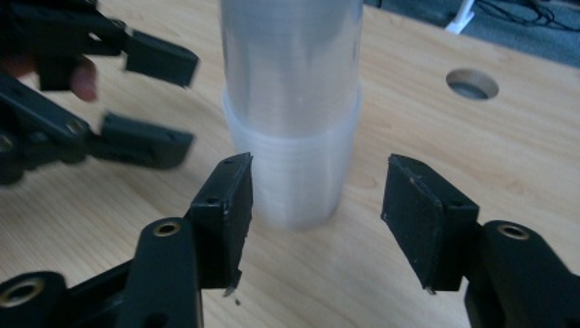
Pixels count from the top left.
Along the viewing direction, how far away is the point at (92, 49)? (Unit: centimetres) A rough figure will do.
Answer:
Roughly 17 centimetres from the viewpoint.
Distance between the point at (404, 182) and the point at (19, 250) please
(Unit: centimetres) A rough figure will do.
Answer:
Around 25 centimetres.
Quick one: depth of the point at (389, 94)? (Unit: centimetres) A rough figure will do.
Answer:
The depth is 29 centimetres.
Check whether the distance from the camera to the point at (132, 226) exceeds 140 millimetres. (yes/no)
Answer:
yes
